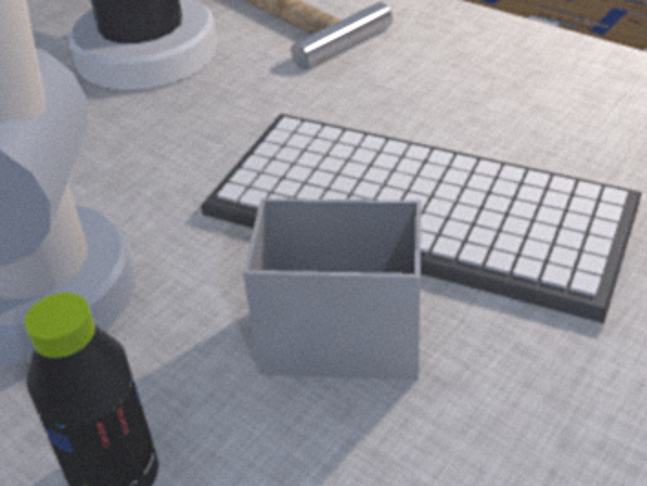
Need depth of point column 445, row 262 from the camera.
Point column 445, row 262 is at a depth of 60.1 cm.
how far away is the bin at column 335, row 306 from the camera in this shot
The camera depth at the bin at column 335, row 306 is 50.9 cm.
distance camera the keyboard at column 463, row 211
The keyboard at column 463, row 211 lies at roughly 63.4 cm from the camera.
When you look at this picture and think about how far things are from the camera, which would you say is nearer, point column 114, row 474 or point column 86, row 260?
Of point column 114, row 474 and point column 86, row 260, the one in front from the camera's view is point column 114, row 474.
